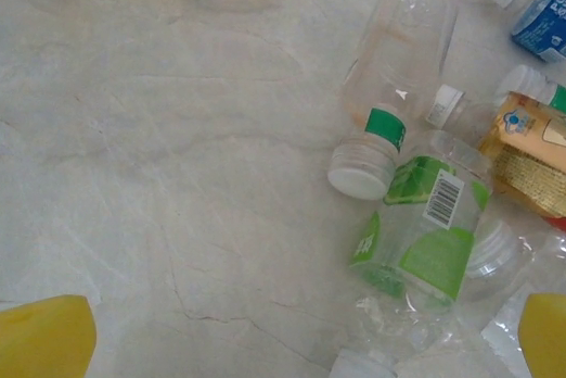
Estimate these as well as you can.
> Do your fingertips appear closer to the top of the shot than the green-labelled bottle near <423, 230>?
No.
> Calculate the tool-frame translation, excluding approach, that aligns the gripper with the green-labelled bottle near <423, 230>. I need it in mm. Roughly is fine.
Right by 66 millimeters / down by 68 millimeters.
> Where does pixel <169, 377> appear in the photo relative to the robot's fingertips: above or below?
Below.
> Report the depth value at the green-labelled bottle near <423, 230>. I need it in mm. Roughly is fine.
~235 millimeters.
